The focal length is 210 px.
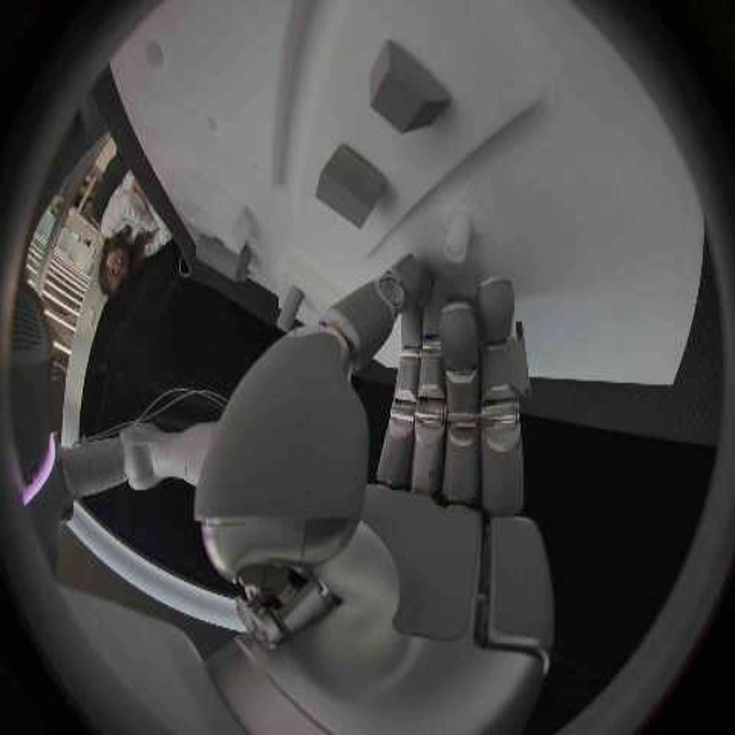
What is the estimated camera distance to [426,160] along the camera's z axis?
5.7 centimetres

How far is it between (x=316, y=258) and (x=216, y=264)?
0.414ft

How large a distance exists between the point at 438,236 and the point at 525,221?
0.140 ft

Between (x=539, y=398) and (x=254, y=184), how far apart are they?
307 mm

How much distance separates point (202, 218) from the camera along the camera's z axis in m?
0.138

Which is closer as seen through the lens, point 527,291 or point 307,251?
point 527,291

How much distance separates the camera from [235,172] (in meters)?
0.093

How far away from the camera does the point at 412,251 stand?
111 millimetres

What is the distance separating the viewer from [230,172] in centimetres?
9.4

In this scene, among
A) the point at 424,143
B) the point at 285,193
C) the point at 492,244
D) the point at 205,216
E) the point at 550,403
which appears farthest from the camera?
the point at 550,403

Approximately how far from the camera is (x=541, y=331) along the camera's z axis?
109 mm

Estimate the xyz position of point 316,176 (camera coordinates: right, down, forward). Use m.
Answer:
(-0.027, -0.074, 0.083)

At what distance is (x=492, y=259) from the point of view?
88 mm

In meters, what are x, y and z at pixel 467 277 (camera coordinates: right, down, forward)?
(0.055, -0.041, 0.108)

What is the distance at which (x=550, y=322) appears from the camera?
9.8 centimetres

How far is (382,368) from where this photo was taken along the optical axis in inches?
17.27

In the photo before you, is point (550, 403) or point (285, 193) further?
point (550, 403)

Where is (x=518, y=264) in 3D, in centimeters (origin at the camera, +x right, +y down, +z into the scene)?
(7.1, -4.0, 8.1)

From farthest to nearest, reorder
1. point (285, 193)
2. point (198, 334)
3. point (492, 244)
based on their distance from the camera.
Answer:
point (198, 334) > point (285, 193) > point (492, 244)

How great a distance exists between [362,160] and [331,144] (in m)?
0.014

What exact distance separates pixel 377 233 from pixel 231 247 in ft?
0.552

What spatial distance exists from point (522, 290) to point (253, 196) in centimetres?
17.8

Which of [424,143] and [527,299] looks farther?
[527,299]
